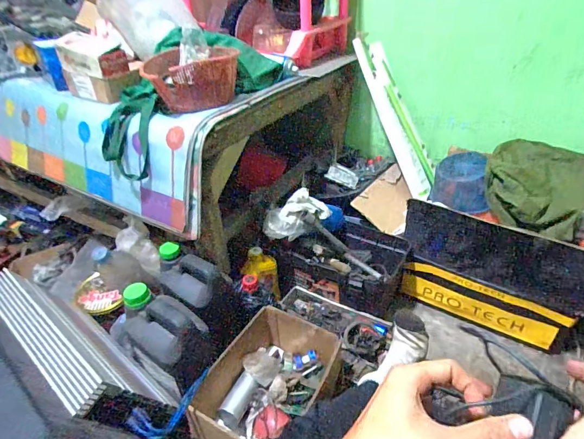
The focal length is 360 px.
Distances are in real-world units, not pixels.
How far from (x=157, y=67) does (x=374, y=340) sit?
2.661 ft

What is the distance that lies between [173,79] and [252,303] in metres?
0.530

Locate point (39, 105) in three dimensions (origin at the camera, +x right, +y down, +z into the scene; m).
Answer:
(-0.637, -0.288, 0.913)

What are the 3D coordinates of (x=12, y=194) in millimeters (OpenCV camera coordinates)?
(-1021, -90, 1324)

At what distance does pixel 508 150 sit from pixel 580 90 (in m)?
0.221

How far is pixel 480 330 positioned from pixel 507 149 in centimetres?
51.1

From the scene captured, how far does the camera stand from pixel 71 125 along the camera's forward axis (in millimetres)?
870

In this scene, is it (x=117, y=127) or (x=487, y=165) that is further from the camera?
(x=487, y=165)

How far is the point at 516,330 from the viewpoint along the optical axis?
931 mm

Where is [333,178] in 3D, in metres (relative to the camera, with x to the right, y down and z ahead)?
(0.134, -0.132, 1.167)

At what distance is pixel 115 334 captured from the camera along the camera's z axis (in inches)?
32.66

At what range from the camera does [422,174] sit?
1117 mm

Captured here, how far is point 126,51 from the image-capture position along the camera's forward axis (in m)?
0.866

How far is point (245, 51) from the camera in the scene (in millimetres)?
859

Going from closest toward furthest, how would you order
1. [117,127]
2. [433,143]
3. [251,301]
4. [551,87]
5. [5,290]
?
[5,290], [117,127], [251,301], [551,87], [433,143]

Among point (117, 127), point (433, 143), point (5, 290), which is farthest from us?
point (433, 143)

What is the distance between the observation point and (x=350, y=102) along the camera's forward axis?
4.048 feet

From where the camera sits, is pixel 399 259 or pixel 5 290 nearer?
pixel 5 290

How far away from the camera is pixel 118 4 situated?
886mm

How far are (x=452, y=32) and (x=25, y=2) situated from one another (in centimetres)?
125.9

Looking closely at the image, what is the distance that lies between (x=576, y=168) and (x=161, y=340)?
1090mm

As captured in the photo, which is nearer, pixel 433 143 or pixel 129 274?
pixel 129 274

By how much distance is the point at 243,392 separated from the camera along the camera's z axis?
777 millimetres
